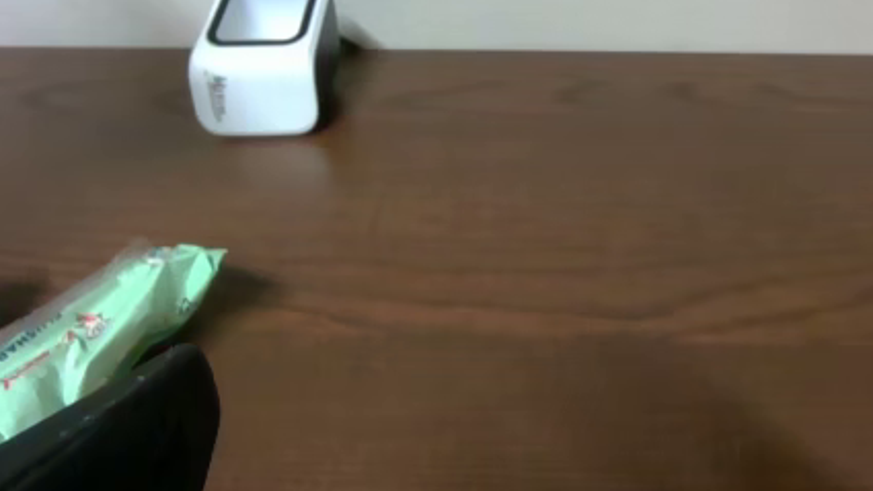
**Question:** I need to line up with the teal pack. How far sideways?
**Answer:** left: 192 mm

**Question:** Suppose you drive the end effector forward by 260 mm. Would you still come up short of the teal pack? True or false?
**Answer:** false

